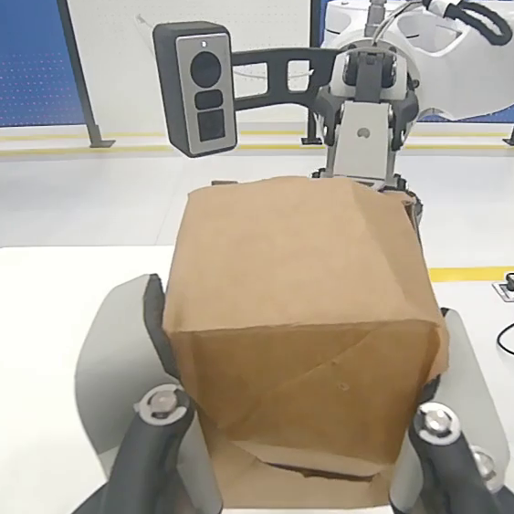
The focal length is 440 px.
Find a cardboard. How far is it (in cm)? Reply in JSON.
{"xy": [302, 320], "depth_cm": 9.8}
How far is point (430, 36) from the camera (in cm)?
30.2
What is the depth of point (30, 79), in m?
2.564
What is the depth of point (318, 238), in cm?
11.4
